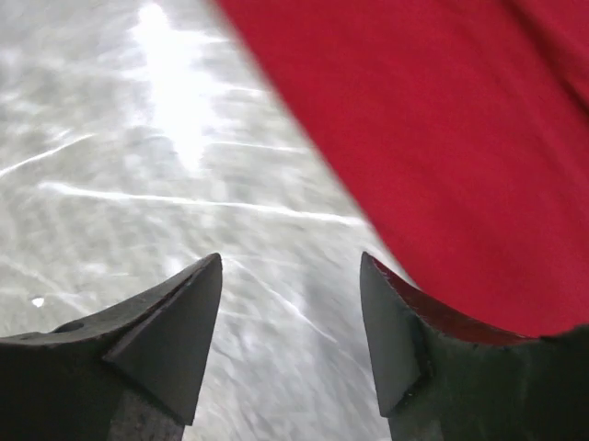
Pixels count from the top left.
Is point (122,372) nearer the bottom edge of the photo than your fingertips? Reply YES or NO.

YES

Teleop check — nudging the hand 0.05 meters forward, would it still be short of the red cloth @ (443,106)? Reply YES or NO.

YES

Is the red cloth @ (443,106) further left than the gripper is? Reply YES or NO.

NO

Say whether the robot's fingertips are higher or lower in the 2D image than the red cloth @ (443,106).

lower

